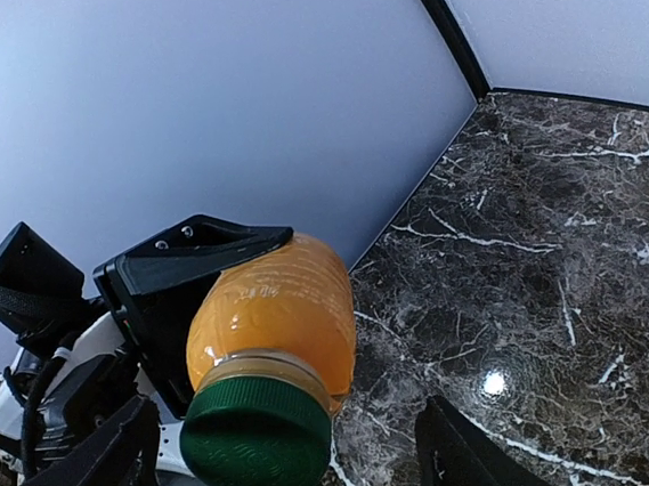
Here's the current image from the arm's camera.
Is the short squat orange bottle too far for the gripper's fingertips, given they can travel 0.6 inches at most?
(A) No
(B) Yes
(B)
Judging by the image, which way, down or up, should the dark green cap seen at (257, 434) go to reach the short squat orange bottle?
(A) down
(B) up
(B)
